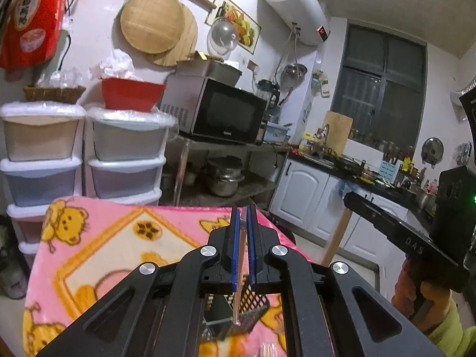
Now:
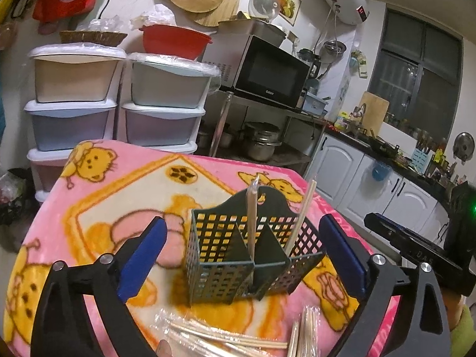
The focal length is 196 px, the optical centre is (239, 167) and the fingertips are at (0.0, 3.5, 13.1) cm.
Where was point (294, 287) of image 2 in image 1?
[252, 328]
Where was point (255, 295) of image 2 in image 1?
[218, 337]
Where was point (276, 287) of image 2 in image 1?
[236, 329]
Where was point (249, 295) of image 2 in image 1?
[213, 338]
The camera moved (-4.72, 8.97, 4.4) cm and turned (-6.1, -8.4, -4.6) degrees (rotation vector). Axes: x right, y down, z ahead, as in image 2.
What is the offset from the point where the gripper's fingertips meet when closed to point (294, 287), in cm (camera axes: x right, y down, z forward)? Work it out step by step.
In image 1: (252, 328)
Lens distortion: too large to triangulate
Depth by eye ≈ 26.4 cm
Right of the camera ≈ 8.9 cm
Down from the camera ≈ 19.4 cm
From the fingertips = (right, down, depth) - fingertips = (8.9, 19.4, 26.4) - (0.0, 3.5, 13.1) = (8.9, 15.9, 13.3) cm
Would the fingertips close on that exact spot? no
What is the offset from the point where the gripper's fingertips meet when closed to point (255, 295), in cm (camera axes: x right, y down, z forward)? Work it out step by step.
In image 1: (218, 337)
Lens distortion: too large to triangulate
Depth by eye ≈ 24.6 cm
Right of the camera ≈ 2.4 cm
Down from the camera ≈ 19.1 cm
From the fingertips = (right, down, depth) - fingertips = (2.4, 19.1, 24.6) - (0.0, 3.5, 13.1) = (2.4, 15.6, 11.5) cm
Would the fingertips close on that exact spot? no
